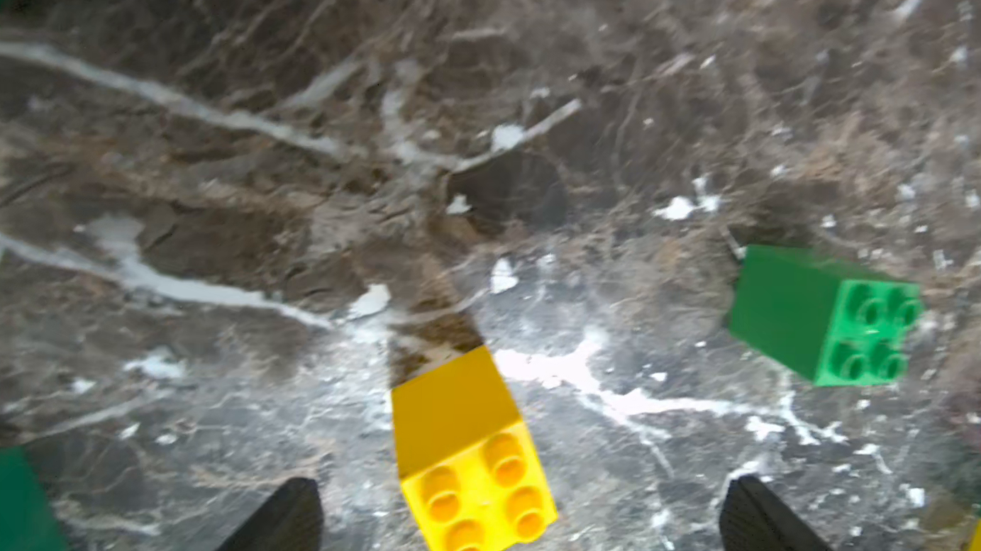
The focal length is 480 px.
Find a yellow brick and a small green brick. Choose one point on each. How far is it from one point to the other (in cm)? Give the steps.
Yellow brick: pixel (473, 481), depth ≈ 11.2 cm
Small green brick: pixel (828, 315), depth ≈ 14.0 cm
Difference in the image plane ≈ 10.7 cm
Depth difference = 14.0 - 11.2 = 2.8 cm
Distance = √(difference in the image plane² + depth difference²) = √(10.7² + 2.8²) = 11.1 cm
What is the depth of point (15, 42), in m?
0.100
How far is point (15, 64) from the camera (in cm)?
10.1
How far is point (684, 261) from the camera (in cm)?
16.4
